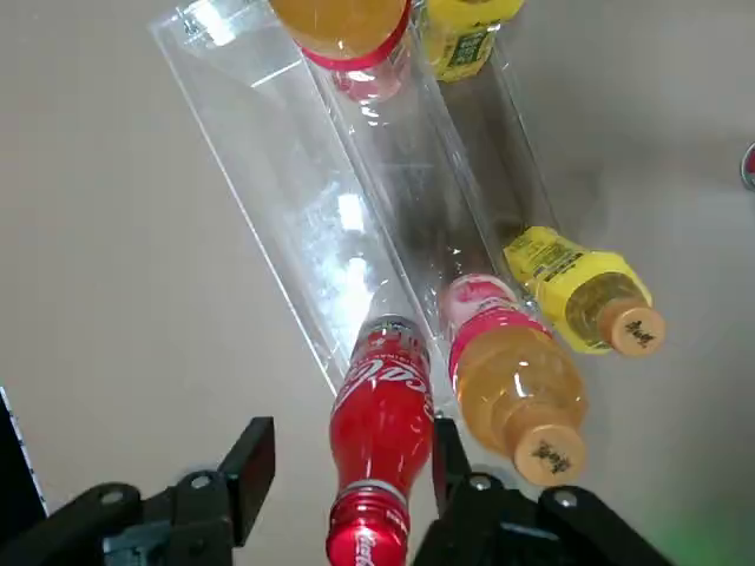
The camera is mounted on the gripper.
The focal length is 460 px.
The in-plane displacement between the gripper axis and the red cap at column 368, row 541 amounts to 0.5 cm to the right and 2.9 cm down.
The arm's lateral step to align the jaws with the pale cap at column 549, row 453 is 7.6 cm to the right.
The camera is separated from the pale cap at column 549, row 453 by 18.4 cm.
Relative to where the jaws point in the wrist view, the pale cap at column 549, row 453 is 1.9 cm down.
